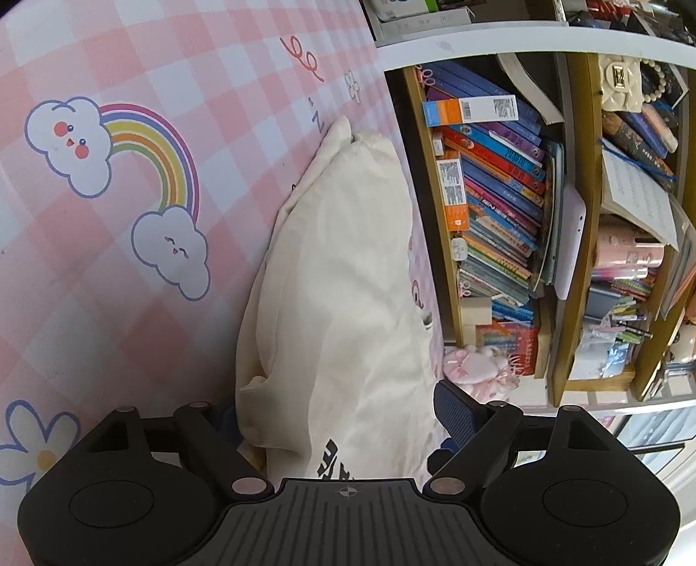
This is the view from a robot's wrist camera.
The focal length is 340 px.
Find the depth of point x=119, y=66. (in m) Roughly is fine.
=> 0.09 metres.
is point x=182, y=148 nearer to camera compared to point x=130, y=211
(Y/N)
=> N.
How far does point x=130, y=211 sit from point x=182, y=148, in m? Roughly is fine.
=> 0.04 metres.
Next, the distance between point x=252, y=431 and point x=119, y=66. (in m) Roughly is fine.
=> 0.15 metres.
